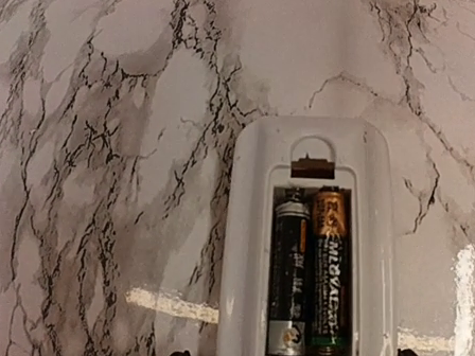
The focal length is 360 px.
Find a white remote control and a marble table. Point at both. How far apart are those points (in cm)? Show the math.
White remote control: pixel (303, 162), depth ≈ 10.0 cm
Marble table: pixel (102, 136), depth ≈ 13.0 cm
Difference across the image ≈ 8.0 cm
Depth difference = 13.0 - 10.0 = 3.0 cm
Straight-line distance = √(difference across the image² + depth difference²) = √(8.0² + 3.0²) = 8.5 cm
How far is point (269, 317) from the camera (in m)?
0.08
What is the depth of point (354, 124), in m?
0.10
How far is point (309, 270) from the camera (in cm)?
8.9
